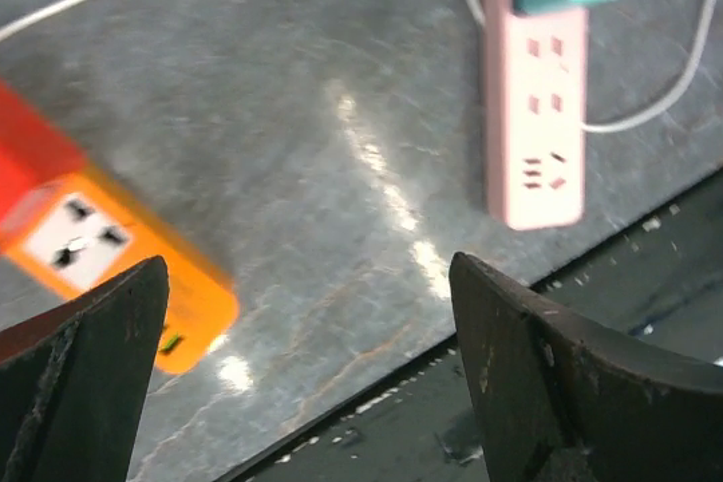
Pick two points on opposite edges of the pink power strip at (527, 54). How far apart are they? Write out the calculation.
Real size ≈ 4.9 cm
Edges: (485, 54), (585, 54)
Apparent size = 585 - 485 = 100 px
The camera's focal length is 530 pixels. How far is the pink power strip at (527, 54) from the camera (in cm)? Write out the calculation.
Depth = focal length × real size / apparent size = 530 × 4.9 / 100 = 26.0 cm
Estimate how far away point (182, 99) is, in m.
0.261
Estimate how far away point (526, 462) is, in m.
0.097
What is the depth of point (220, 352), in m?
0.284
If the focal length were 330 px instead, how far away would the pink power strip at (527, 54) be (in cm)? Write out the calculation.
Depth = focal length × real size / apparent size = 330 × 4.9 / 100 = 16.2 cm
